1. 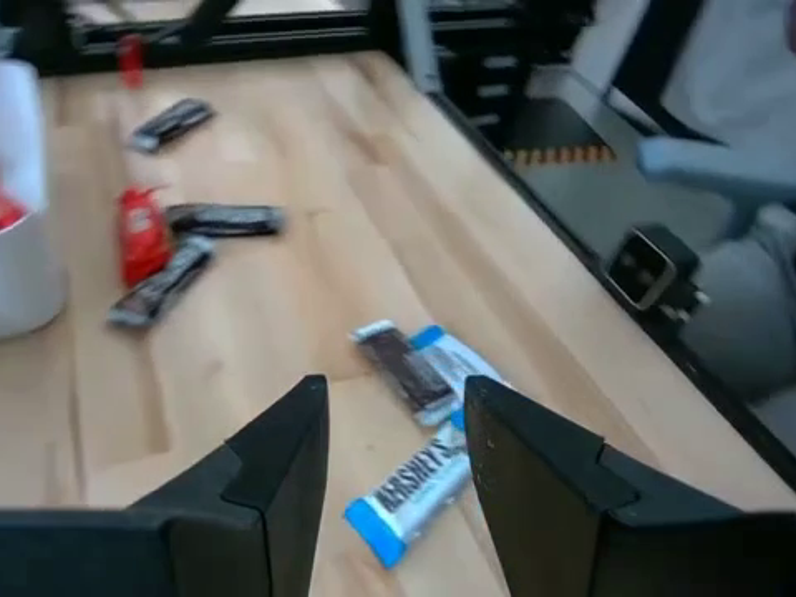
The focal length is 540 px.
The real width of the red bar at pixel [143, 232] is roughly three centimetres.
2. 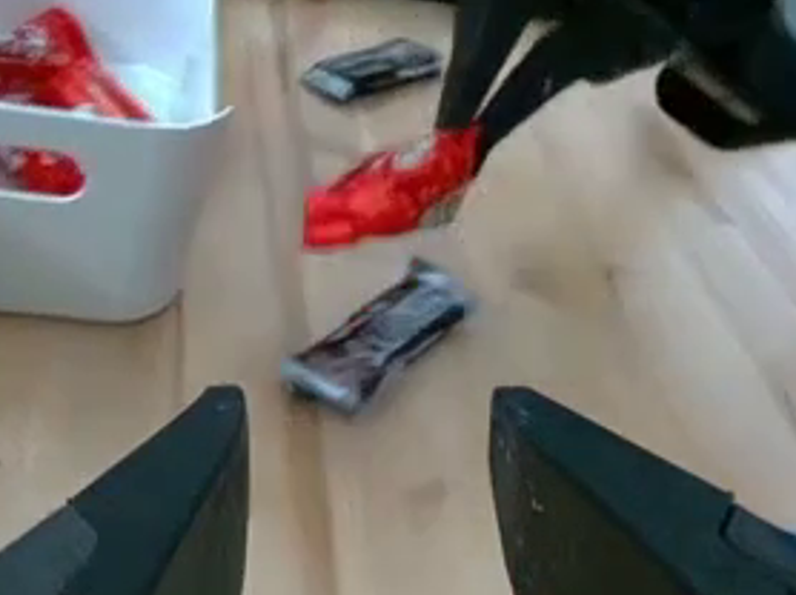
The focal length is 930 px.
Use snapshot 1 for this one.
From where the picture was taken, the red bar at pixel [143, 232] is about thirty-six centimetres away.
